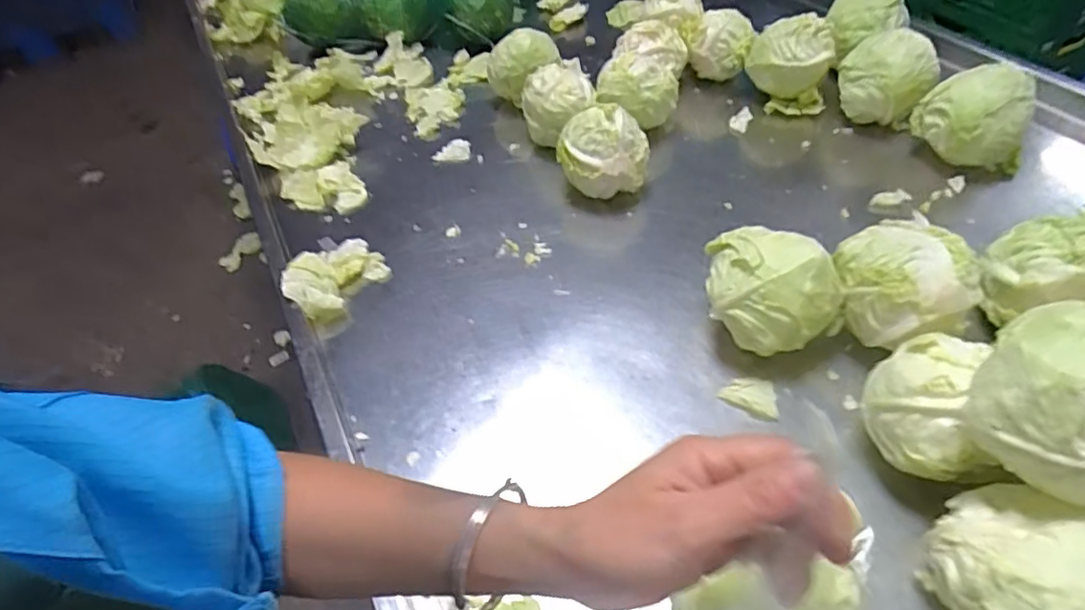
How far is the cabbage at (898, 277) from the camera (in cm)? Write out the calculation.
Edges: (836, 269), (979, 270)
Real size ≈ 14.4 cm
Size in pixels = √((979 − 836)² + (270 − 269)²) = 143 px
Focal length ≈ 600 px
Distance from the camera = focal length × real size / size in pixels = 600 × 14.4 / 143 = 60.4 cm
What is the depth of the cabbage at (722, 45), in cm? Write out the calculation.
Edges: (722, 8), (722, 82)
Real size ≈ 11.9 cm
Size in pixels = 82 − 8 = 74 px
Distance from the camera = focal length × real size / size in pixels = 600 × 11.9 / 74 = 96.5 cm
